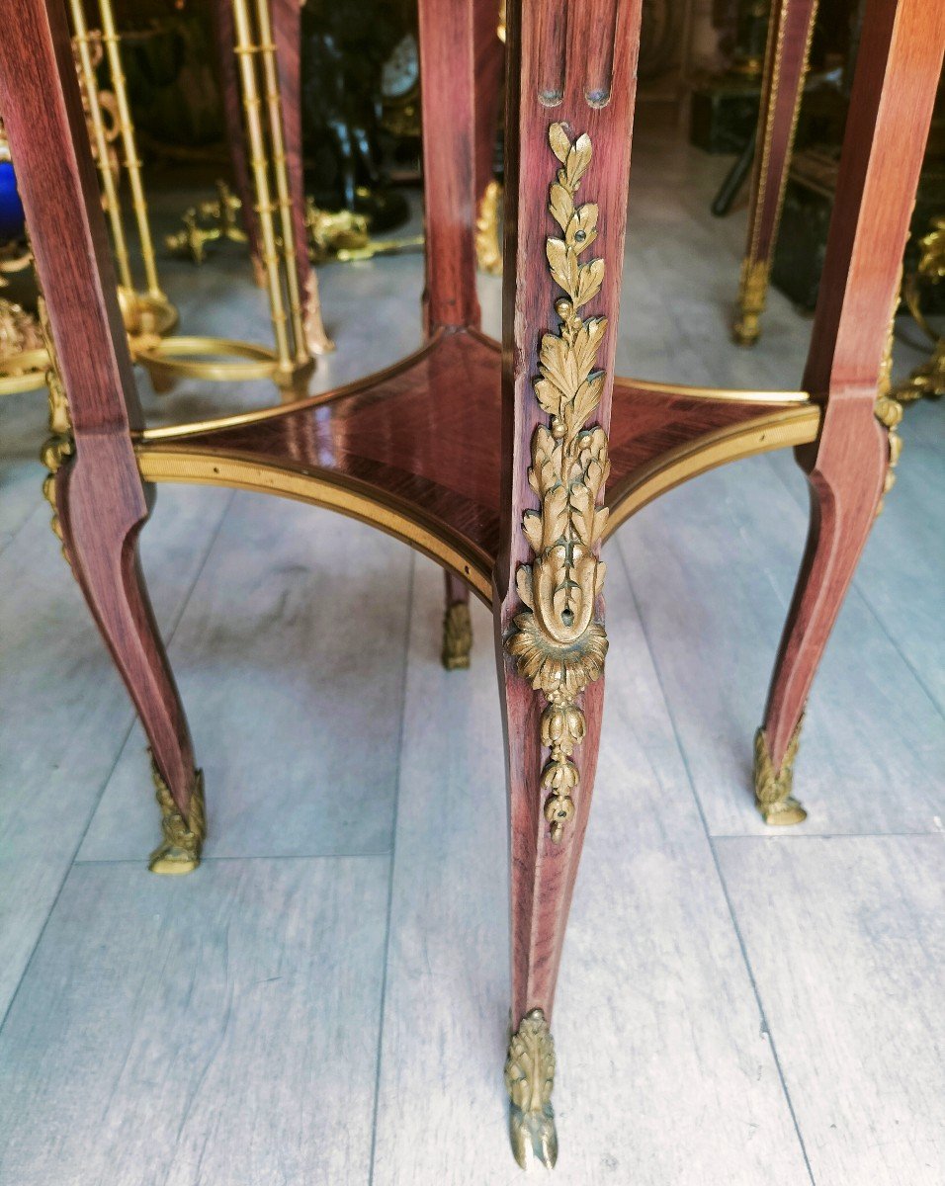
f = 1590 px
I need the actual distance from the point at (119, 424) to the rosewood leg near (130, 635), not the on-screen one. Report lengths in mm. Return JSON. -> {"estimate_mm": 116}
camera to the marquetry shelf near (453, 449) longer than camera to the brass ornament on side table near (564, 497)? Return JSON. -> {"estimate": true}
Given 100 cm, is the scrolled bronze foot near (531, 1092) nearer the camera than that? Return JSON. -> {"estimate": true}
